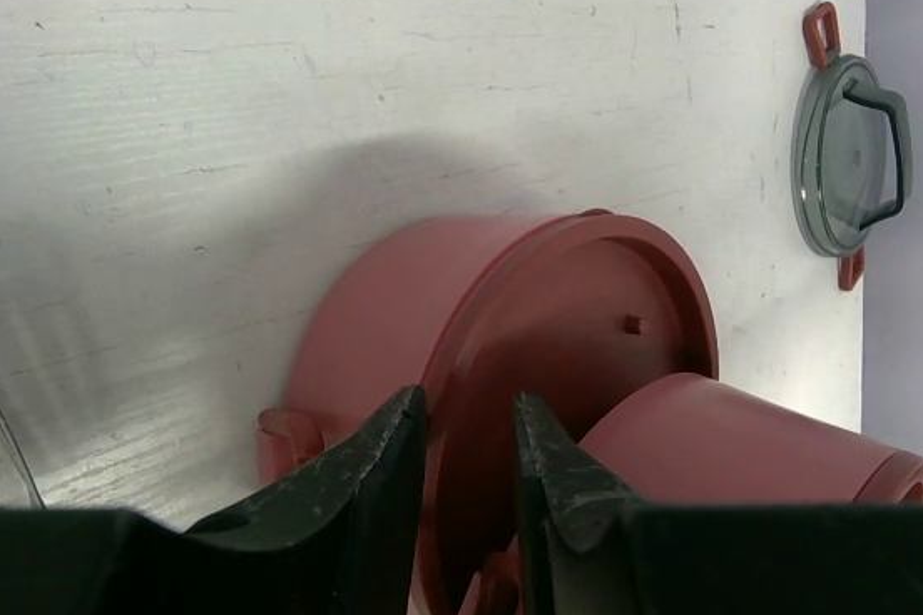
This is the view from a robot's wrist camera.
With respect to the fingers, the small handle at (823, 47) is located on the right.
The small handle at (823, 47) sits 43.7 centimeters from the camera.
